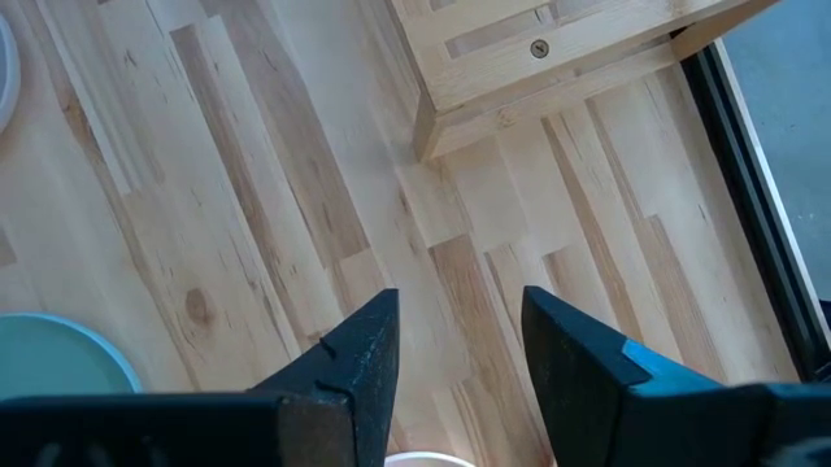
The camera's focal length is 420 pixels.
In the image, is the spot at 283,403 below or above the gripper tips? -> Below.
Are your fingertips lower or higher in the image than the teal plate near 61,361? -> Higher.
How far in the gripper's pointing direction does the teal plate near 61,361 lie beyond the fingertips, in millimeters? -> Roughly 187 mm.
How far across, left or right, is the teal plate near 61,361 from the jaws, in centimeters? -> Left 30.9 cm.
